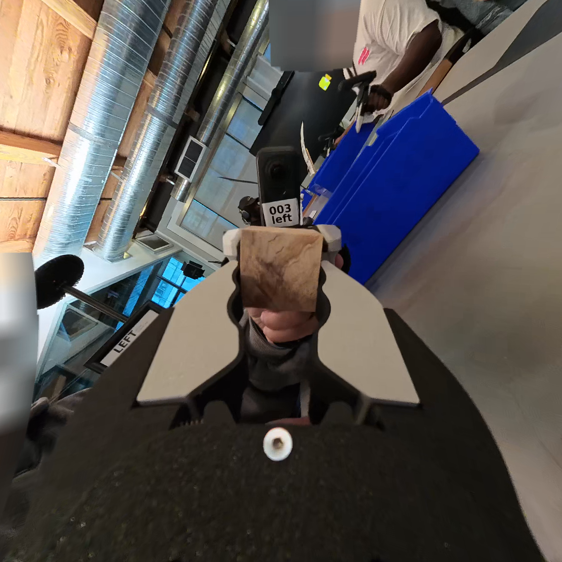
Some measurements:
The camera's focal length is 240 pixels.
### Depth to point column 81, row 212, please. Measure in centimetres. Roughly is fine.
Approximately 270 cm.

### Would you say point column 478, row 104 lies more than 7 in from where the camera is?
yes

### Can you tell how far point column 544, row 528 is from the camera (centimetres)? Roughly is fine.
10 cm, roughly.

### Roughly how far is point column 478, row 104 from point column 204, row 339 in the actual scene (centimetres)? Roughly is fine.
~55 cm

